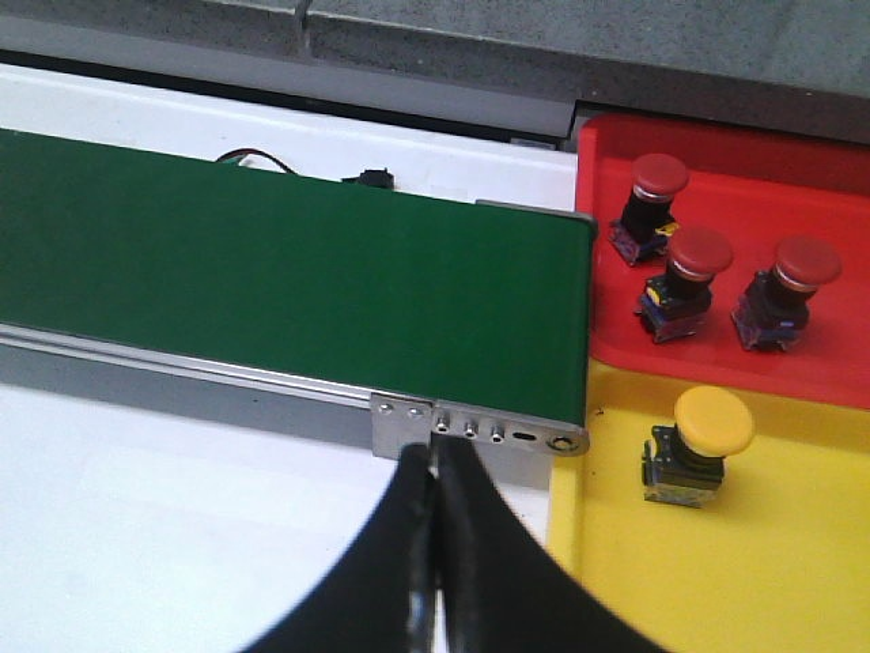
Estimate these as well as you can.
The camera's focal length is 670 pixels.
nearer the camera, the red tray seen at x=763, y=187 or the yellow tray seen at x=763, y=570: The yellow tray.
